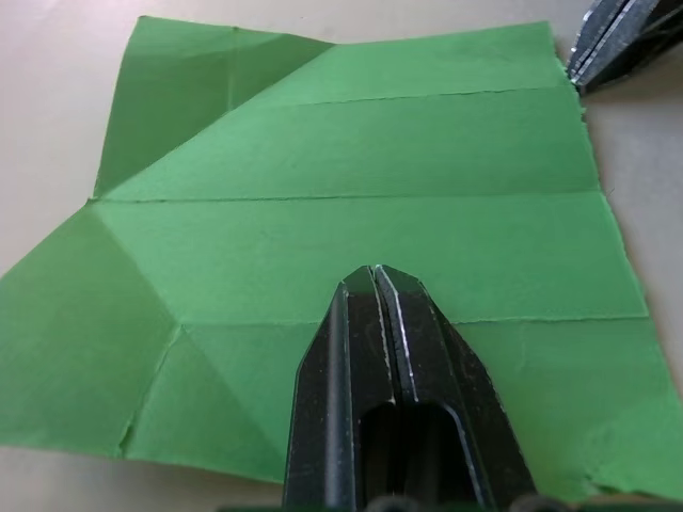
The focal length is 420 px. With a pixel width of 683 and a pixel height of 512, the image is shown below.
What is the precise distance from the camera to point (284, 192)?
0.414 feet

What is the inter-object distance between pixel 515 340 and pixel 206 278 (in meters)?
0.078

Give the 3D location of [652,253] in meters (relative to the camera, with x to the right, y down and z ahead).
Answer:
(0.072, 0.000, 0.096)

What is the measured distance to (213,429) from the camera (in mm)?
86

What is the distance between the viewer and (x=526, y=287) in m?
0.097

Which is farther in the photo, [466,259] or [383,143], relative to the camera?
[383,143]

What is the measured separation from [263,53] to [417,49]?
0.191 ft

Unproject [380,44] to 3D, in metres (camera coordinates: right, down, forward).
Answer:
(0.014, -0.079, 0.156)

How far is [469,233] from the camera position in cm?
10.9

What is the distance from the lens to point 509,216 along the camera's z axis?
0.361 ft

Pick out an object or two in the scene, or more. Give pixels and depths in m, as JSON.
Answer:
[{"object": "sheet", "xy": [374, 160], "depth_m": 0.130}]

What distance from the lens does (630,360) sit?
0.278ft

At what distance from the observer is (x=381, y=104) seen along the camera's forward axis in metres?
0.143

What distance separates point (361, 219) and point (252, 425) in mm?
60

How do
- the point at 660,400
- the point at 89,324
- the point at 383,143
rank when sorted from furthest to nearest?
the point at 383,143, the point at 89,324, the point at 660,400

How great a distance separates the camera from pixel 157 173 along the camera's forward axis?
137mm

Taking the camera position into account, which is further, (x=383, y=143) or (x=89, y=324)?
(x=383, y=143)

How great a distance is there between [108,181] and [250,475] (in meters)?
0.105
